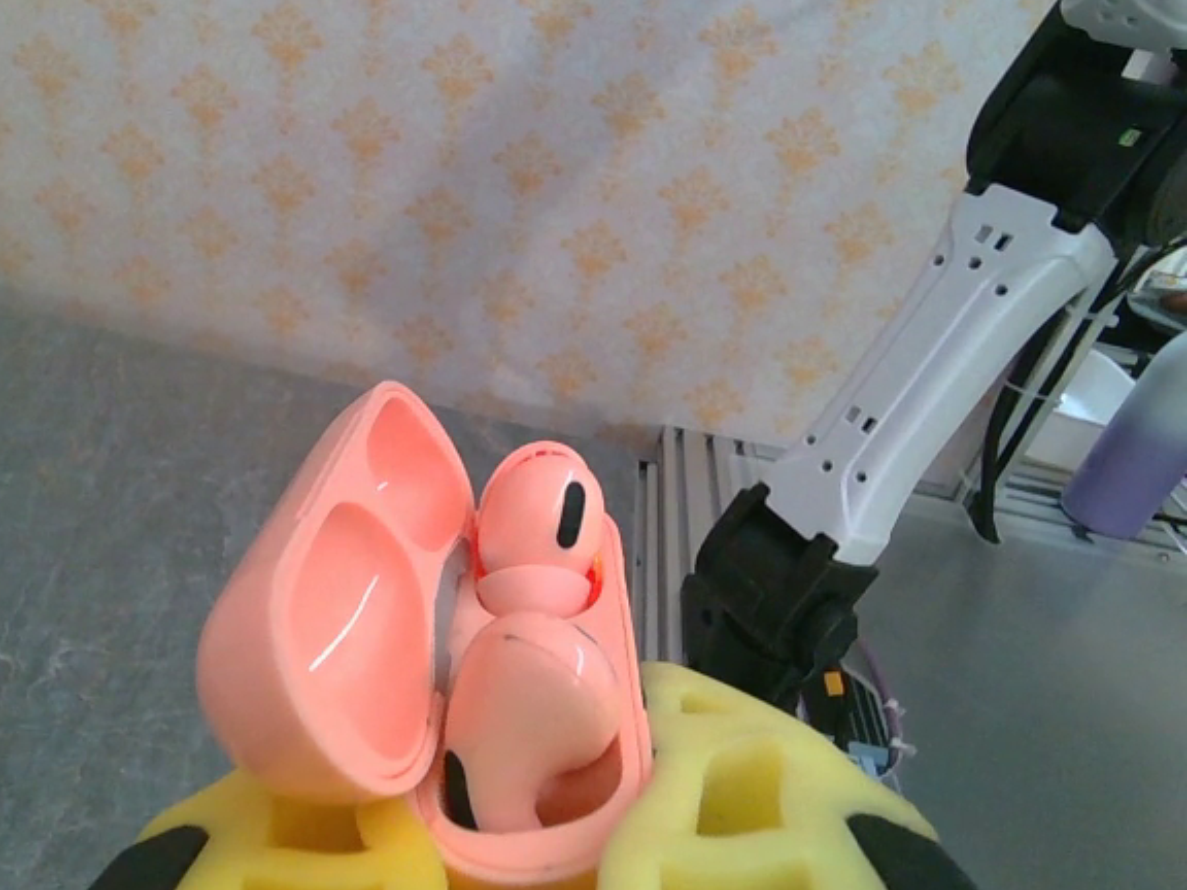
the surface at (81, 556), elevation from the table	0 centimeters
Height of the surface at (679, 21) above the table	35 centimeters
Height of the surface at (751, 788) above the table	34 centimeters
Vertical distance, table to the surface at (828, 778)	35 centimeters
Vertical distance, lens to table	40 centimeters
